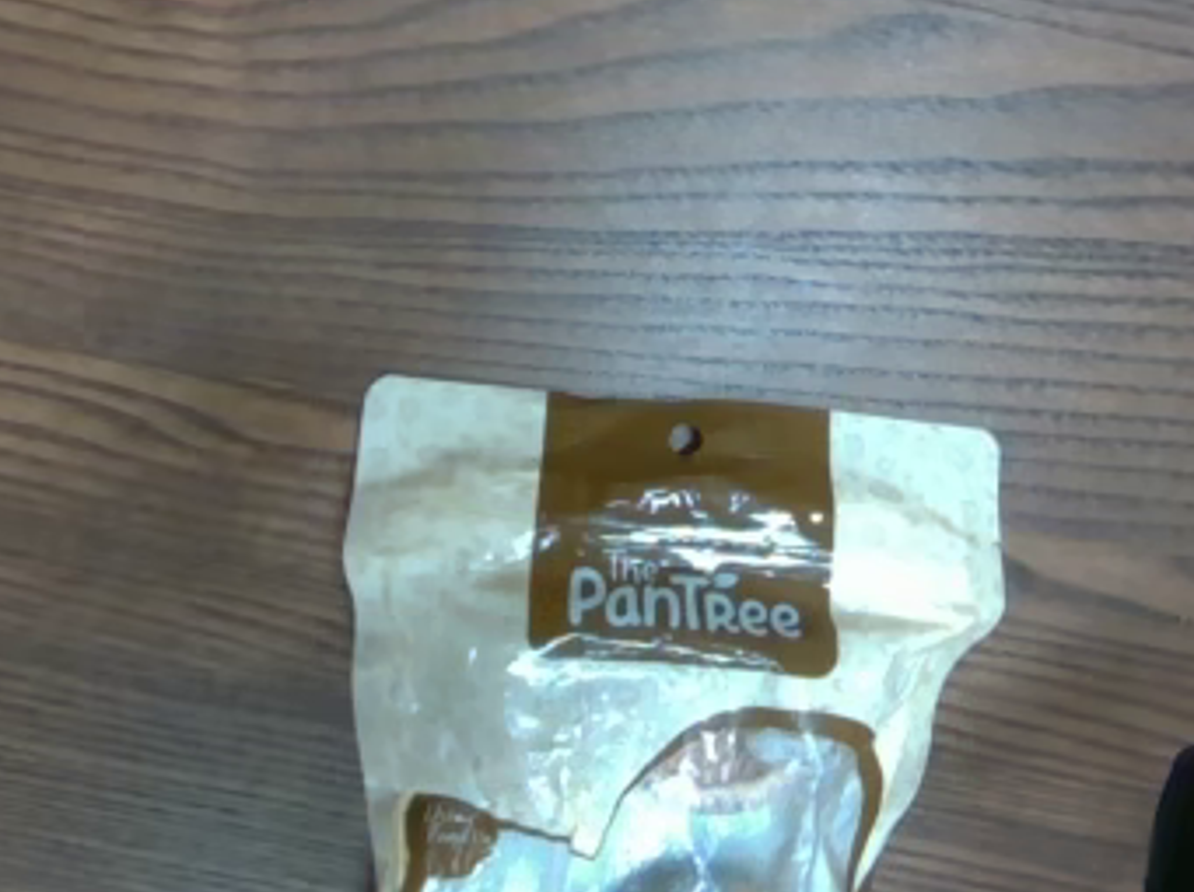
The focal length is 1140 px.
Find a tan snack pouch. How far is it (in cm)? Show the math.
Location: (677, 582)
Edge pixels: (355, 706), (933, 706)
Size in the image = 933 - 355 = 578 px
Real size ~ 13.9 cm
Distance = focal length * real size / size in the image = 1140 * 13.9 / 578 = 27.4 cm
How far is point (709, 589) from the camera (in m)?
0.260
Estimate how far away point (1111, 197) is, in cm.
27.7
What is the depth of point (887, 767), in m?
0.271
